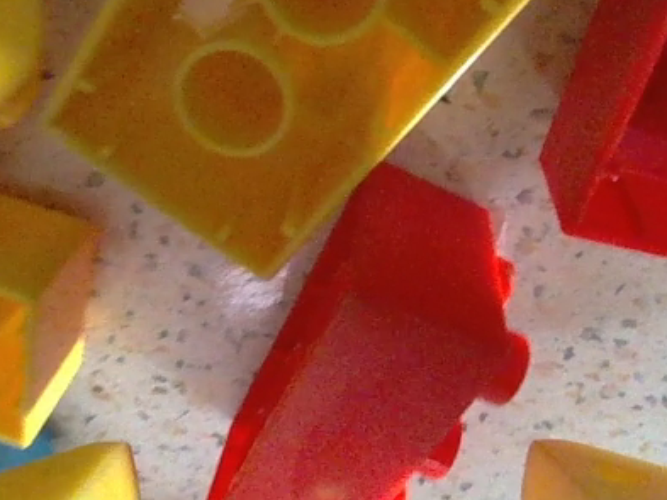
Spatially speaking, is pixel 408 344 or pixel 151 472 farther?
pixel 151 472

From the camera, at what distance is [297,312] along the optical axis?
0.335 ft

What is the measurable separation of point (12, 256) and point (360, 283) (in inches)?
2.00

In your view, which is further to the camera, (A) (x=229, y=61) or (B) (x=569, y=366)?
(B) (x=569, y=366)

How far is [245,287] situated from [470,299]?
4.5 centimetres

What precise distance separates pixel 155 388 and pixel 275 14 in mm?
85

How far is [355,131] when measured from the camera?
2.72 inches

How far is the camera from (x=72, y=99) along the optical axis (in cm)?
7.0

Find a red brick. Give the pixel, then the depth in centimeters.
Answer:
[360,409], 7.8 centimeters

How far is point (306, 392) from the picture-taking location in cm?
7.7

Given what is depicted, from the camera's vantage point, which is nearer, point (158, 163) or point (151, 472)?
point (158, 163)

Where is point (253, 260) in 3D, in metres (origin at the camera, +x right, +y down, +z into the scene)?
(-0.009, 0.001, 0.078)

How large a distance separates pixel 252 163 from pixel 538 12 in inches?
1.57

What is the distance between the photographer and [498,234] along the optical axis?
9.9 centimetres

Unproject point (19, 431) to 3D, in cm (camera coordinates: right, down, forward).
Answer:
(-4.8, 2.8, 10.1)

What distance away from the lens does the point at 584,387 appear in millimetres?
113

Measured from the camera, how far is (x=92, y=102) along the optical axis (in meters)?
0.071

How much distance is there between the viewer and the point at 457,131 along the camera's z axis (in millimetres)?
91
